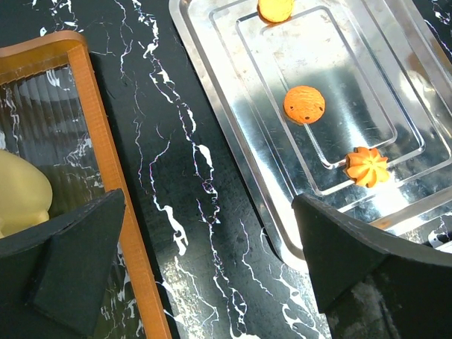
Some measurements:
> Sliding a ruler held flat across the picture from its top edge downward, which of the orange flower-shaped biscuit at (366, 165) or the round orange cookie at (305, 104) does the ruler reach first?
The round orange cookie
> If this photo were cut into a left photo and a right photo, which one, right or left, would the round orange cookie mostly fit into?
Right
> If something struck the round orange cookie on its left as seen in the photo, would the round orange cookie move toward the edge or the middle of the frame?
The edge
